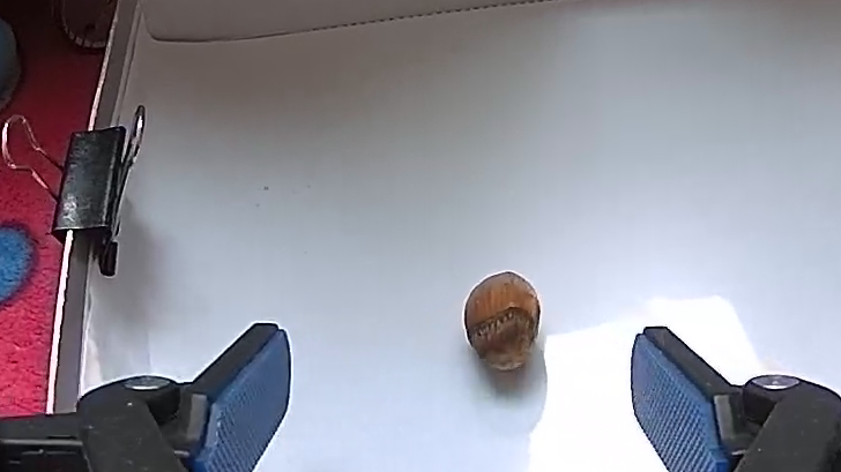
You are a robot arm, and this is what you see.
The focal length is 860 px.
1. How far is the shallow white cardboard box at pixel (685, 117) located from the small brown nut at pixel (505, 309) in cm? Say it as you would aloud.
Ten centimetres
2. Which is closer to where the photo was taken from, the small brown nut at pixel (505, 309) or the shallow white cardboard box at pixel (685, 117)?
The small brown nut
